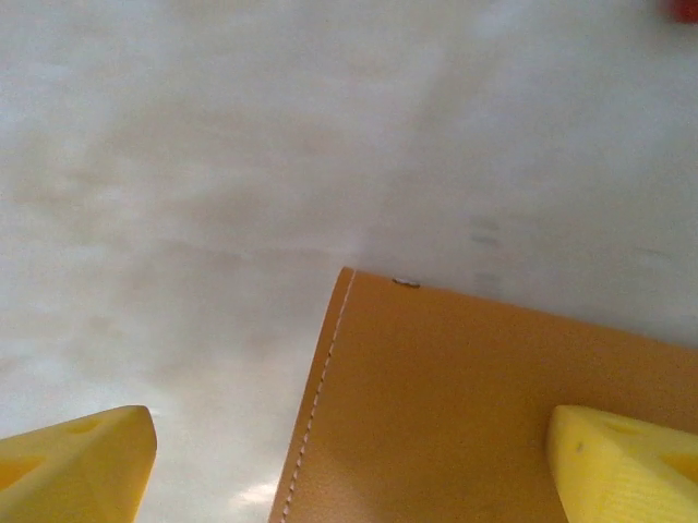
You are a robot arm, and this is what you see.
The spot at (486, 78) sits 10.4 centimeters from the camera.
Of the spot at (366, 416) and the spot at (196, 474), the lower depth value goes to the spot at (366, 416).
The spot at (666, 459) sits 6.9 centimeters from the camera.
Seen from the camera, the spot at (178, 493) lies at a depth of 13.1 centimeters.
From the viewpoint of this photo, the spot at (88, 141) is 12.3 centimeters away.
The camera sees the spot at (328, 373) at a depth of 10.8 centimeters.
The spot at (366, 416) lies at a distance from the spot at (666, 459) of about 5.9 centimeters.
